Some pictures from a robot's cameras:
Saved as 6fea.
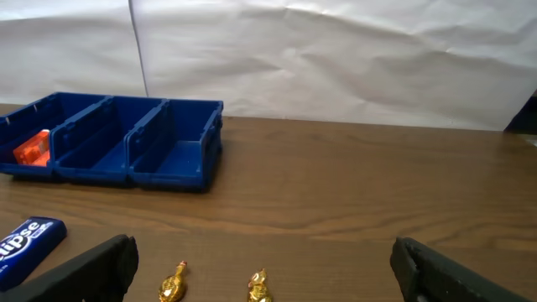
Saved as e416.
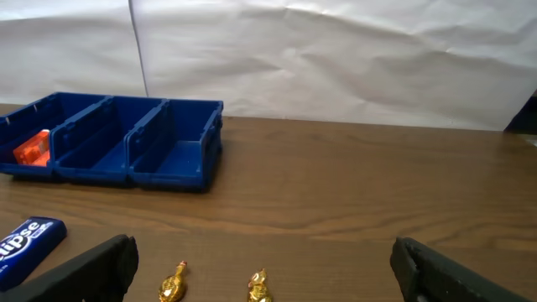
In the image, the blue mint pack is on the left.
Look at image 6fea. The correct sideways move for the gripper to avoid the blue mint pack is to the right.
